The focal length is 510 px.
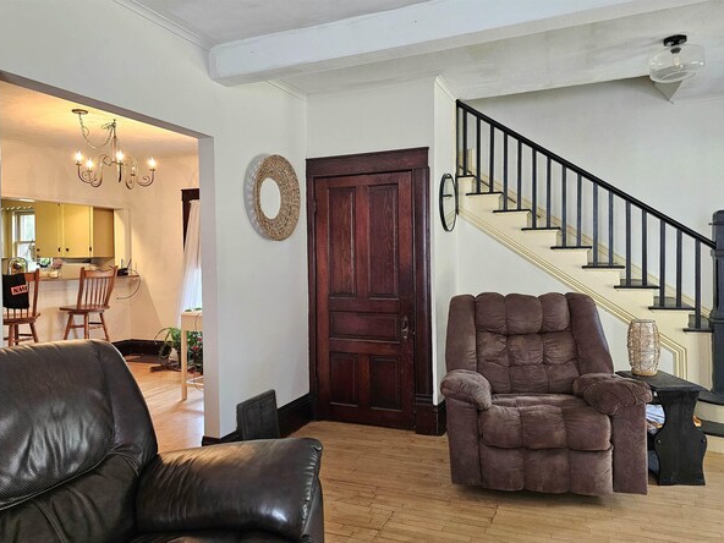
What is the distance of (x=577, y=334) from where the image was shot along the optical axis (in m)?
3.22

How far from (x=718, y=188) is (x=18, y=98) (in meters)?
6.07

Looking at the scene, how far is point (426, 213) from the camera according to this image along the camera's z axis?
3.92 m

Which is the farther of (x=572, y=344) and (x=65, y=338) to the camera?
(x=65, y=338)

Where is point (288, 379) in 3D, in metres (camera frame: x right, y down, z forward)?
(-0.59, 0.86, 4.03)

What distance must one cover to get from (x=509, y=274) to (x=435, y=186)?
3.60ft

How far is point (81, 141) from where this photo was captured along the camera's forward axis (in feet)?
18.4

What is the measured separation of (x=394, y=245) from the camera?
4037 millimetres

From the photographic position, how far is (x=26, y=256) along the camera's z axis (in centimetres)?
626

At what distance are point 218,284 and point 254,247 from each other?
0.48 metres

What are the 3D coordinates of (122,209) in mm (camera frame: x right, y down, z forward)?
(-3270, -845, 6926)

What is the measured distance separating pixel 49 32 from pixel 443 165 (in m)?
2.77

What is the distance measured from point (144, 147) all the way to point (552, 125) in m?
4.56

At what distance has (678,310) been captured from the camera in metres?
3.95

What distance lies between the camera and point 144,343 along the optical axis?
703 cm

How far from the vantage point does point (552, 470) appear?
2.64 metres

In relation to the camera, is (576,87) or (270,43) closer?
(270,43)

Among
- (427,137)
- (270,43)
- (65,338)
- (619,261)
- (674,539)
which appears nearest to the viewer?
(674,539)

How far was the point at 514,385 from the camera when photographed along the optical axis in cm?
317

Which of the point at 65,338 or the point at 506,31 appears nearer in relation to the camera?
the point at 506,31

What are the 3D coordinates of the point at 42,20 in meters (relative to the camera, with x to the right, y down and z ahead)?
(-1.42, -1.11, 2.24)

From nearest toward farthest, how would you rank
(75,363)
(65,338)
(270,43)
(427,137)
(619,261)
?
(75,363) < (270,43) < (427,137) < (619,261) < (65,338)

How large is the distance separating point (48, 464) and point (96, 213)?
5.92m
